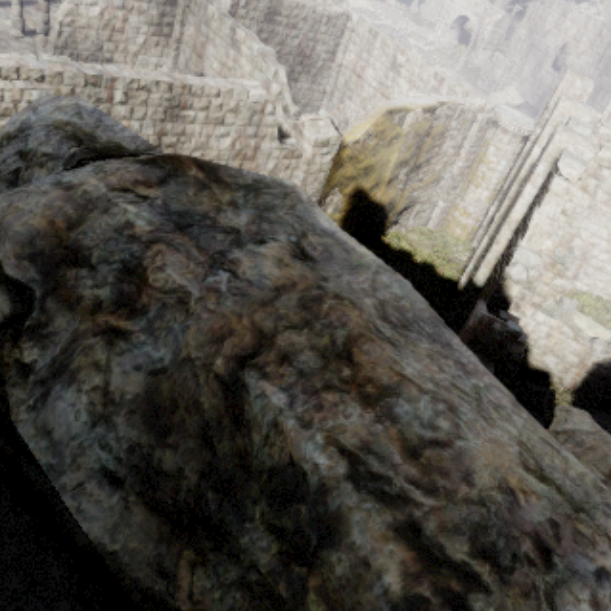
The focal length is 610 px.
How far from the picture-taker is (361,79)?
110ft

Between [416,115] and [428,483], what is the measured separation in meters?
25.2

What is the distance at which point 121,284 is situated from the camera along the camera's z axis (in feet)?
6.30

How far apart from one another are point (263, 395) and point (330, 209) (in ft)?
80.8

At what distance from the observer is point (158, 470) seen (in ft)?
5.32

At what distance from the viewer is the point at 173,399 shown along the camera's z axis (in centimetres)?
166

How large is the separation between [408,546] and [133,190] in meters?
1.49

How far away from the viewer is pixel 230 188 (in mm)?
2195

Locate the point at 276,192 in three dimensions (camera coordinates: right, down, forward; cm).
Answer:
(-9, -38, 220)

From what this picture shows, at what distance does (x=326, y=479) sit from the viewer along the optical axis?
1.35 meters

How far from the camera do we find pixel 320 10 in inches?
1252

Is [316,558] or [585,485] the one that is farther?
[585,485]

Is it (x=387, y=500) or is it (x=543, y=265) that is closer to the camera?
(x=387, y=500)

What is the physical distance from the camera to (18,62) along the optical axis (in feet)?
52.7

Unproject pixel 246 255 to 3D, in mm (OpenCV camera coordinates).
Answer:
(-170, -142, 1916)

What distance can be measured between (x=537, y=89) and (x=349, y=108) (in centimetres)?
4208

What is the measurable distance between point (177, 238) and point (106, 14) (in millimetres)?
27573

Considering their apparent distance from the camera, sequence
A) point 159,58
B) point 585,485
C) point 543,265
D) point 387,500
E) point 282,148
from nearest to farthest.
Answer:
point 387,500
point 585,485
point 543,265
point 282,148
point 159,58

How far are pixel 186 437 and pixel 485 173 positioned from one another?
29557 mm

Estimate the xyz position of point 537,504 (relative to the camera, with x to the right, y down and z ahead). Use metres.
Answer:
(0.55, 0.47, 1.35)

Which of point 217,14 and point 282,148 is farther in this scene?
point 217,14

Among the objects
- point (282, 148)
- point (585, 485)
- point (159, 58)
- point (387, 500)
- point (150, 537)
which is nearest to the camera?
point (387, 500)

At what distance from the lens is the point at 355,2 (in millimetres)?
83351
